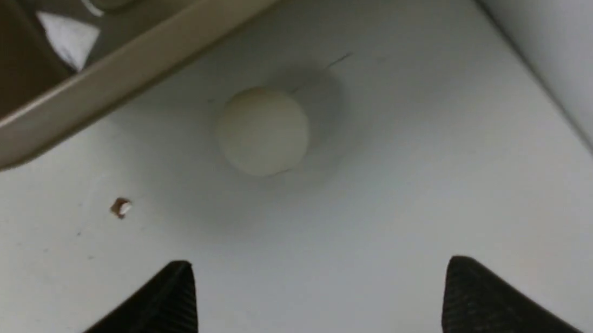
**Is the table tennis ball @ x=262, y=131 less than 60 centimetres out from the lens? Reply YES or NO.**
YES

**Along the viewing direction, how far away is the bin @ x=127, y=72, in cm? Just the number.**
13.9

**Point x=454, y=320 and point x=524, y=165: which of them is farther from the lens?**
point x=524, y=165

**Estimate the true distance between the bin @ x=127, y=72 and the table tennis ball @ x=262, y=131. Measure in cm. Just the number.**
9.9

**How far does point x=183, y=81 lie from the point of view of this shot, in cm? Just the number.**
23.3

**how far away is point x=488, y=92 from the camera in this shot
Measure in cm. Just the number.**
24.0

